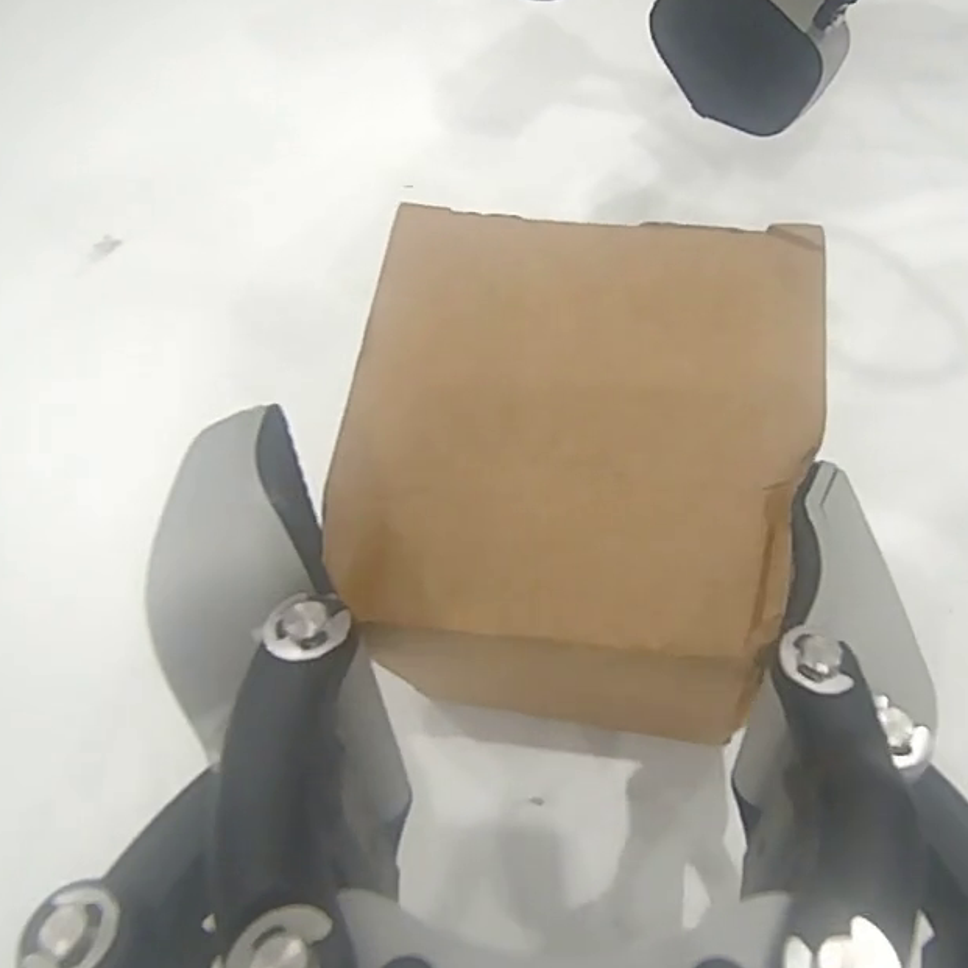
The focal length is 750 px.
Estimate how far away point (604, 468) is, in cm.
12.1
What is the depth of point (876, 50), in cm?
29.7
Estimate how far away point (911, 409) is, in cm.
22.3
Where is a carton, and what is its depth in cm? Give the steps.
Position in the image: (586, 449)
Edges: (345, 411), (794, 493)
Size in the image = √((794 − 345)² + (493 − 411)²) = 456 px
Real size ≈ 7.5 cm
Distance = focal length × real size / size in the image = 750 × 7.5 / 456 = 12.3 cm
